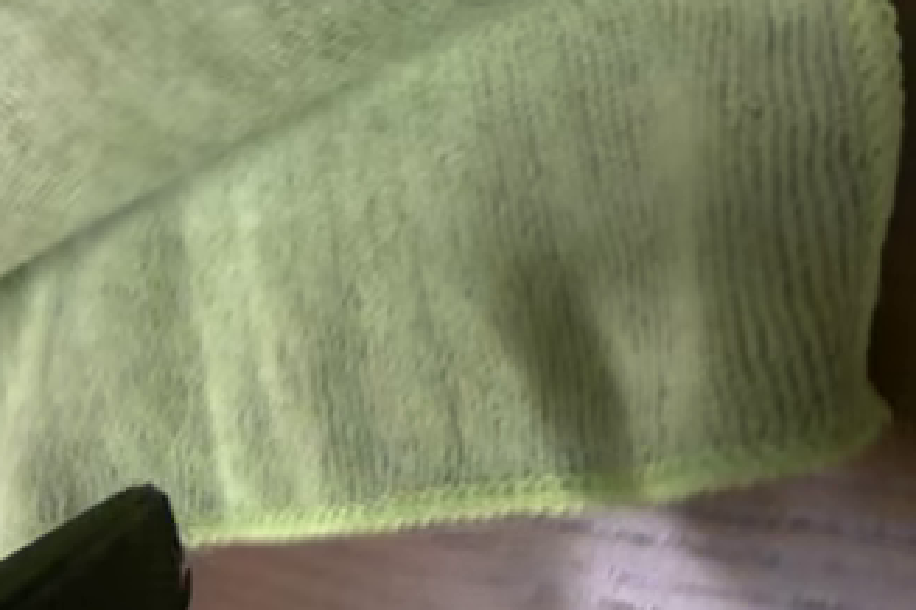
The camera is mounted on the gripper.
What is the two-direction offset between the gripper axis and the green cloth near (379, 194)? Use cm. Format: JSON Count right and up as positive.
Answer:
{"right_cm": -2.6, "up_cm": 2.2}
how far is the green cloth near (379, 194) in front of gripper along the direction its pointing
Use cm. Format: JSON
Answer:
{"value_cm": 4.3}
